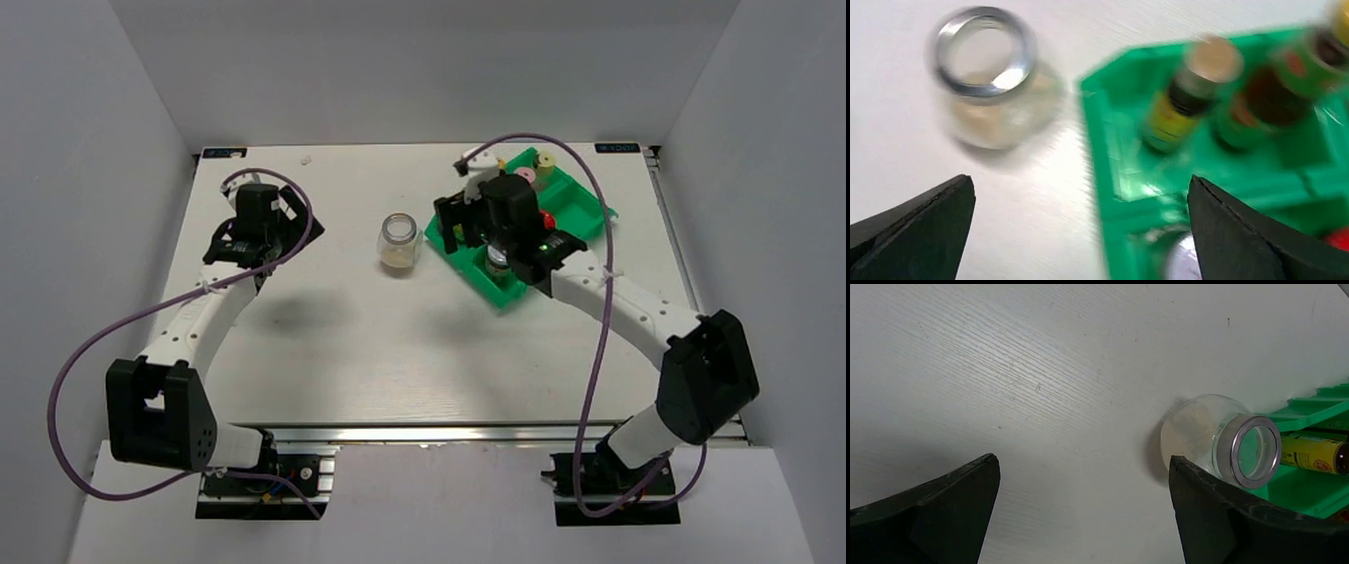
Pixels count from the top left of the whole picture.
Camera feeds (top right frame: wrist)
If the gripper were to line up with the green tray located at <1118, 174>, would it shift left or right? right
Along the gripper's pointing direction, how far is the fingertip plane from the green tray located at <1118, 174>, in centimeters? 9.4
